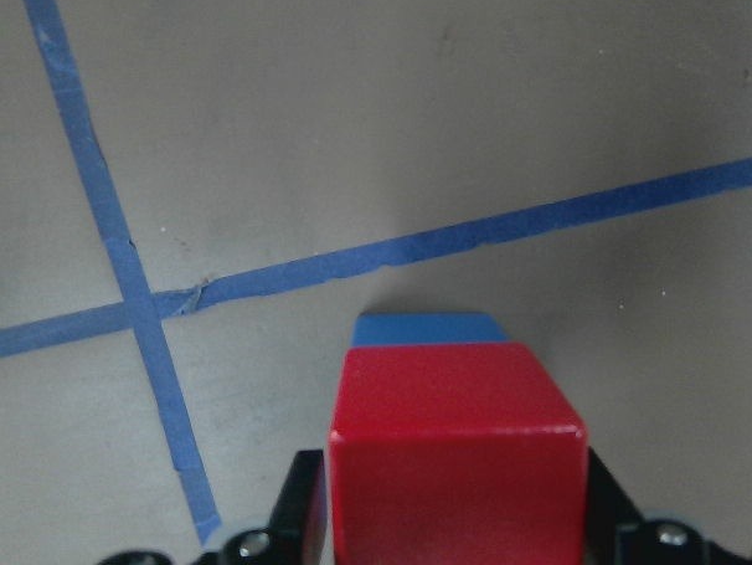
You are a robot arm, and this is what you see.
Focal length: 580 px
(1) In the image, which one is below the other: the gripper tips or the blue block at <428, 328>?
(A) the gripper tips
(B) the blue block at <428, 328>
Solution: A
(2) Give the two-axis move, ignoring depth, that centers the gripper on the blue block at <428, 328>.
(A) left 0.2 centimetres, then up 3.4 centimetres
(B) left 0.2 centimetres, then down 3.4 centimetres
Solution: A
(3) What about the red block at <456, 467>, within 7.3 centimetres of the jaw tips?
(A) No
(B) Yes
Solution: B
